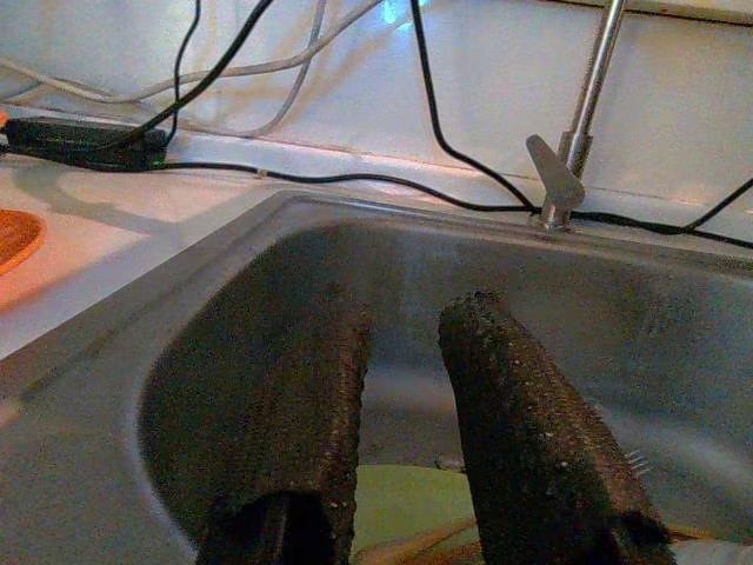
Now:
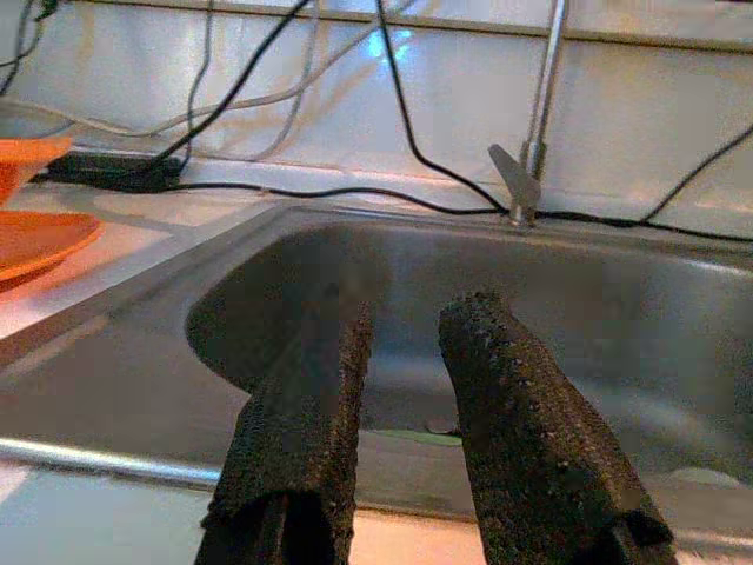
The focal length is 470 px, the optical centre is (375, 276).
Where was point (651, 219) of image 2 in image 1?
[699, 226]
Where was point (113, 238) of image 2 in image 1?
[70, 240]
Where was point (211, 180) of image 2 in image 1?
[200, 159]
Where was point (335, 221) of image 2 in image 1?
[343, 218]
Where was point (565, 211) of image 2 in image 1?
[604, 212]
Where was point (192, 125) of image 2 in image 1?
[179, 93]
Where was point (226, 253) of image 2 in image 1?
[210, 268]
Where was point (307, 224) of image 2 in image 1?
[310, 220]
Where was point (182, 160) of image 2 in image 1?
[168, 133]
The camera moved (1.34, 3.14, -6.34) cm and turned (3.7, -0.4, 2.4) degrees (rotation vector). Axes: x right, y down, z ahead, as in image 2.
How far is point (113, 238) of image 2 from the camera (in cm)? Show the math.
Same point in image 1: (70, 240)
Lens distortion: small
Corrected for the turn = (70, 240) rotated by (-3.7, 0.4, -2.4) degrees = (75, 283)
Parallax in y = 283 − 238 = 45 px
Pixels from centre = 283 − 276 = 7 px
Depth = (focal length × move down − pixels from centre × move ahead) ÷ parallax = (470 × 3.14 − 7 × (-6.34)) ÷ 45 = (1475.8 − (-44.38)) ÷ 45 = 1520.18 ÷ 45 = 33.8 cm
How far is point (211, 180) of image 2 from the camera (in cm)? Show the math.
Same point in image 1: (200, 159)
Lens distortion: small
Corrected for the turn = (200, 159) rotated by (-3.7, 0.4, -2.4) degrees = (202, 198)
Parallax in y = 198 − 180 = 18 px
Pixels from centre = 198 − 276 = -78 px
Depth = (focal length × move down − pixels from centre × move ahead) ÷ parallax = (470 × 3.14 − (-78) × (-6.34)) ÷ 18 = (1475.8 − 494.52) ÷ 18 = 981.28 ÷ 18 = 54.5 cm
